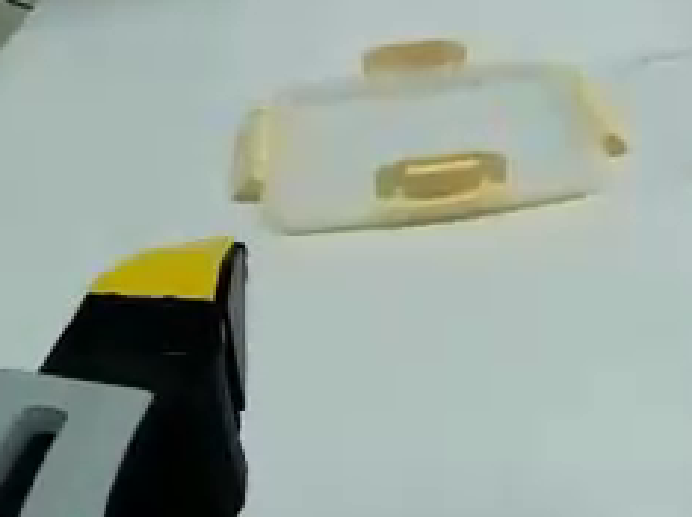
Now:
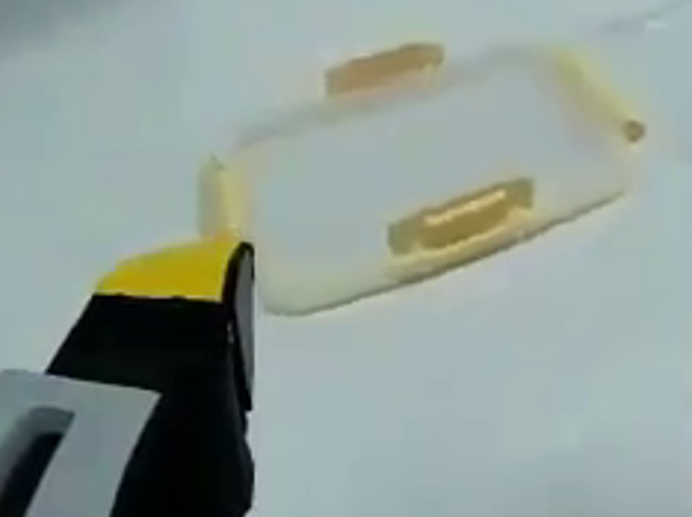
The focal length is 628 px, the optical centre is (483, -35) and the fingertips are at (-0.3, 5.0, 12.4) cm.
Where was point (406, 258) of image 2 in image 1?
[389, 202]
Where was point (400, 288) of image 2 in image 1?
[384, 229]
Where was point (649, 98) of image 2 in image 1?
[636, 122]
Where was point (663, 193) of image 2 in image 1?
[628, 199]
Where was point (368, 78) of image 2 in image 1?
[397, 64]
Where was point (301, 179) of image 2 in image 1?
[320, 138]
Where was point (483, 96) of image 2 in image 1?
[491, 97]
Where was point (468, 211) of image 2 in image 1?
[444, 170]
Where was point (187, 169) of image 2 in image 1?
[230, 117]
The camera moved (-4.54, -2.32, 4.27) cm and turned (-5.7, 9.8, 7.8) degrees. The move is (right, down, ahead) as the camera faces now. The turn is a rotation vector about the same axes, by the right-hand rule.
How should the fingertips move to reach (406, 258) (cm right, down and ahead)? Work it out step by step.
Same point in image 1: (389, 202)
Lens distortion: noticeable, but triangulation still works here
Corrected for the turn = (389, 202) rotated by (5.7, -9.8, -7.8) degrees = (310, 158)
Parallax in y = 158 - 258 = -100 px
Pixels from centre = 158 - (-35) = 193 px
Depth = (focal length × move down - pixels from centre × move ahead) / parallax = (628 × (-2.32) - 193 × 4.27) / (-100) = (-1456.96 - 824.11) / (-100) = -2281.07 / (-100) = 22.8 cm
Right of the camera ≈ -3.0 cm
Down from the camera ≈ 11.6 cm
From the fingertips = (right, down, depth) - fingertips = (-3.0, 11.6, 22.8) - (-0.3, 5.0, 12.4) = (-2.7, 6.6, 10.4) cm
Between the fingers? no
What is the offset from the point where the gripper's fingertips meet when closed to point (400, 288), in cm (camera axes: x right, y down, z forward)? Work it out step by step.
Same point in image 1: (384, 229)
Lens distortion: too large to triangulate
Depth by eye ≈ 22.1 cm
Right of the camera ≈ -3.2 cm
Down from the camera ≈ 12.6 cm
From the fingertips = (right, down, depth) - fingertips = (-3.2, 12.6, 22.1) - (-0.3, 5.0, 12.4) = (-2.9, 7.6, 9.7) cm
Between the fingers? no
